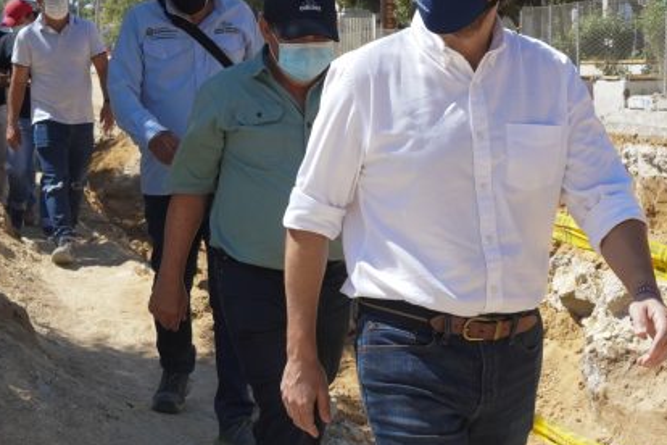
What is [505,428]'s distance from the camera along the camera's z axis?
3.24 m

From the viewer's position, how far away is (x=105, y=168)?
53.4 ft

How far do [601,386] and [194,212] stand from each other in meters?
5.88

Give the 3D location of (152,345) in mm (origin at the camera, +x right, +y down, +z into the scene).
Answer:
(-1012, 687, 8032)

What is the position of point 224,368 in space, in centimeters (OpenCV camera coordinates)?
(-42, 57, 559)

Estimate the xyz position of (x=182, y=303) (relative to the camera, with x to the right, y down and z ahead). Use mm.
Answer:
(-548, 295, 5217)

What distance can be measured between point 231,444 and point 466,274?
2.90m

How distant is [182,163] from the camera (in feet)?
15.4

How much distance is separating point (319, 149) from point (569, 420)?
23.8 feet

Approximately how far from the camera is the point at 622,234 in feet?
10.4

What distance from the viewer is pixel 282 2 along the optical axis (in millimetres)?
4552

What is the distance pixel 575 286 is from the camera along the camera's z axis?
11.0 metres

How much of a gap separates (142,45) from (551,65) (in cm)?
315

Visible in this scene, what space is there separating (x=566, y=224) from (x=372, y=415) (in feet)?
11.7

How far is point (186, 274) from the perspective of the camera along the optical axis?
5.37 meters

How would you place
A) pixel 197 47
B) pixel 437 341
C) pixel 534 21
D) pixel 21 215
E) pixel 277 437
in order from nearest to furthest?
pixel 437 341 < pixel 277 437 < pixel 197 47 < pixel 21 215 < pixel 534 21

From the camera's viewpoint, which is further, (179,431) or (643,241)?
(179,431)

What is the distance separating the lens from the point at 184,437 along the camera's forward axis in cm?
613

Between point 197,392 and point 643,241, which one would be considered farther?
point 197,392

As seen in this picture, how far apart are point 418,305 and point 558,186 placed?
44 cm

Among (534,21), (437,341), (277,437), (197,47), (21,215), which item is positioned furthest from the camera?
(534,21)

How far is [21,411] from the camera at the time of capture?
18.8 feet
